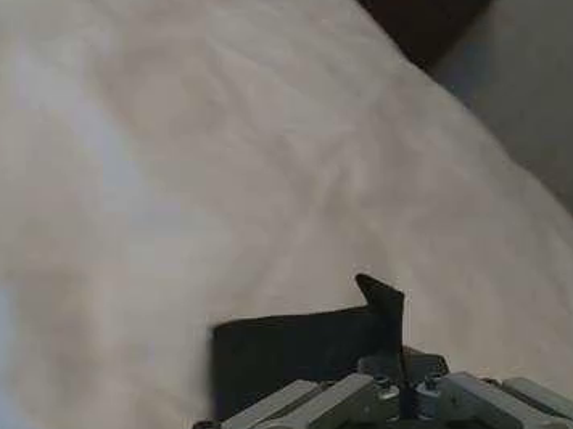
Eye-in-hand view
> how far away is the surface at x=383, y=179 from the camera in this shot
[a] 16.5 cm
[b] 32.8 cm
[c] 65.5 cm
[c] 65.5 cm
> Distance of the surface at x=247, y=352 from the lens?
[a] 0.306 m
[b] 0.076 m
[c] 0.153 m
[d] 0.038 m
[a] 0.306 m
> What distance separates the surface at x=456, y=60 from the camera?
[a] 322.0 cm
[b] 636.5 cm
[a] 322.0 cm
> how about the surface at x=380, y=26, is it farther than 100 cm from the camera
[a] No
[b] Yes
[b] Yes
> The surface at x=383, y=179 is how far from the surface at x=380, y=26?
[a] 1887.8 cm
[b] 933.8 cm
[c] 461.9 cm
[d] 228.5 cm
[d] 228.5 cm
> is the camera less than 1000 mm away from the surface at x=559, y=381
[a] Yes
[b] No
[a] Yes
